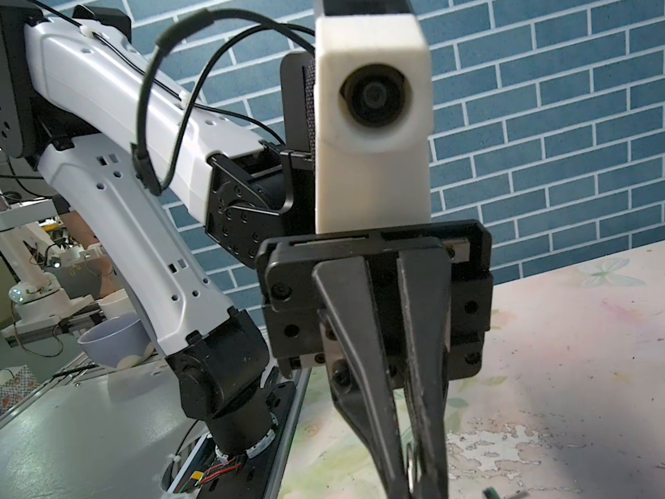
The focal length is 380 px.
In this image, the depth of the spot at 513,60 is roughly 596 mm.
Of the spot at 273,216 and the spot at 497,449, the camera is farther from the spot at 497,449.
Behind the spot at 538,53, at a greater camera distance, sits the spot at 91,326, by 618 mm.
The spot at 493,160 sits 639 mm from the camera.
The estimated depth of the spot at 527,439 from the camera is 330 mm.
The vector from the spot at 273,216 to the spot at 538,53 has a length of 583 mm.
